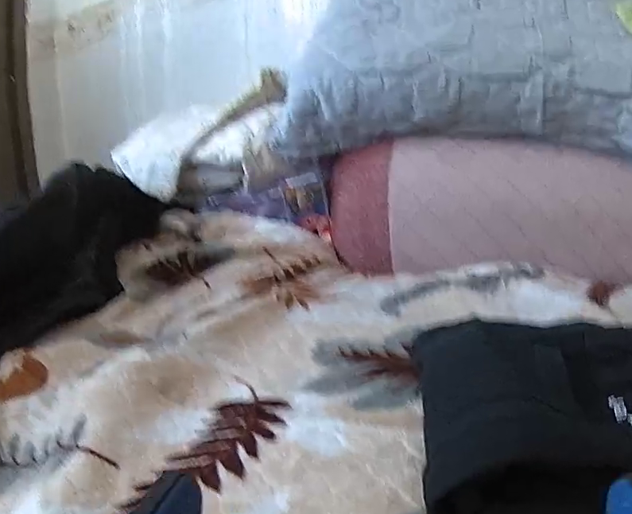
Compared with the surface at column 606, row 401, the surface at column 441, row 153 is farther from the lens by 38.5cm.
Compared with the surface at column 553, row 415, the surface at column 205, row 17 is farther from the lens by 73.9cm.
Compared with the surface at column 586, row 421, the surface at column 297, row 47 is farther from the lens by 68.8cm.
